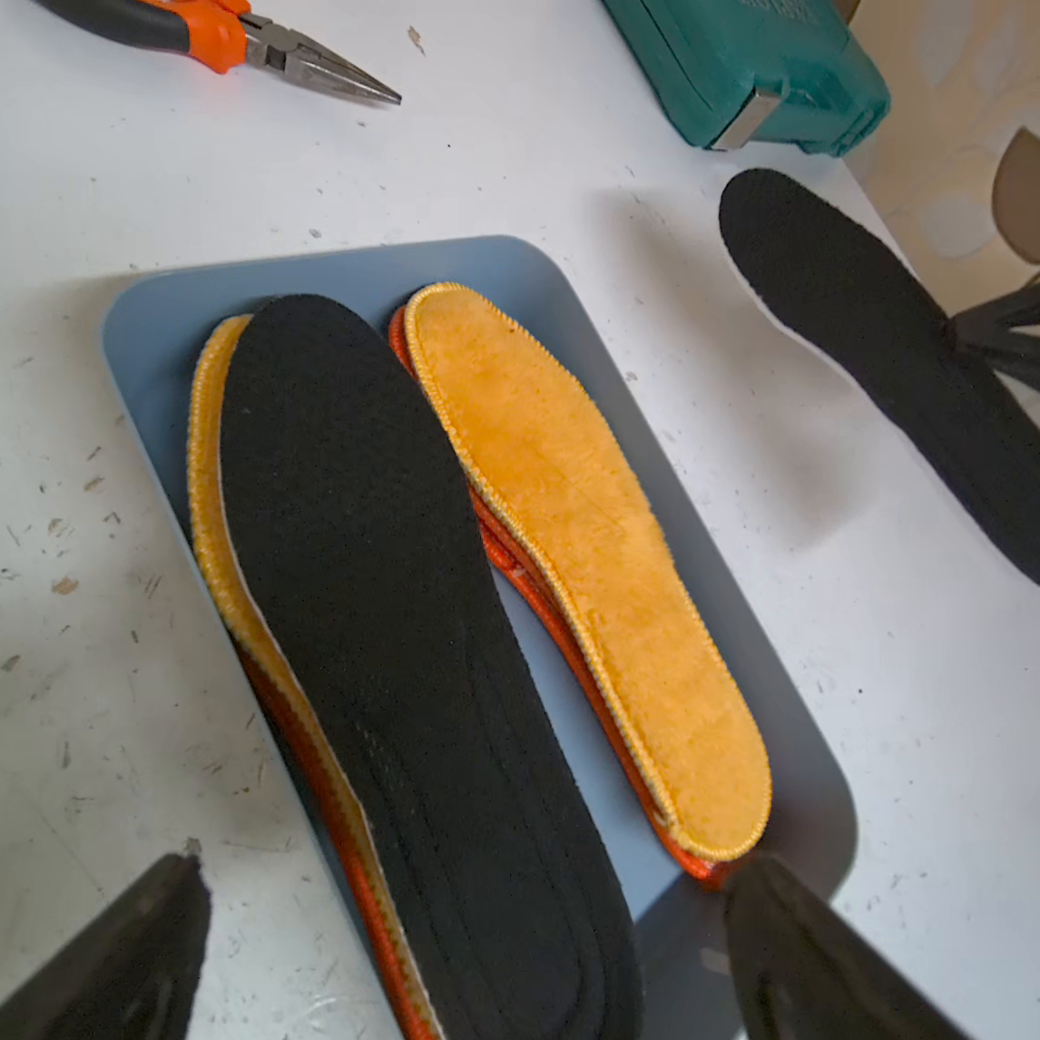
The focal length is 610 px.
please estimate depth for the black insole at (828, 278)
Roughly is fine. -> 30 cm
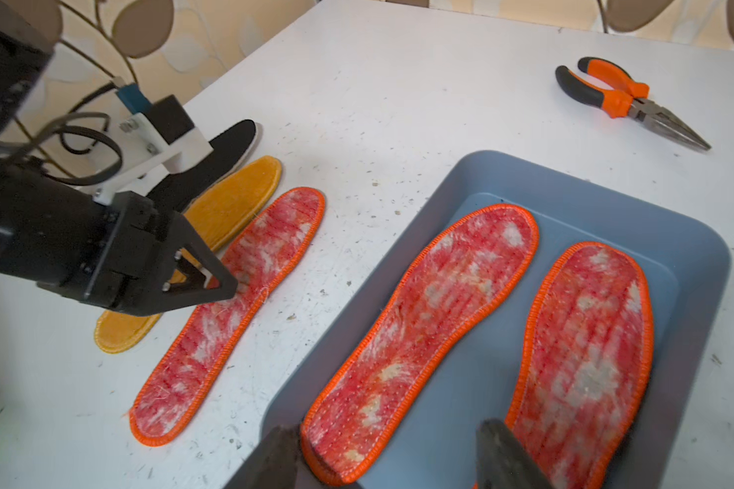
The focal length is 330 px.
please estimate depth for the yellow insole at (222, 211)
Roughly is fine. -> 36 cm
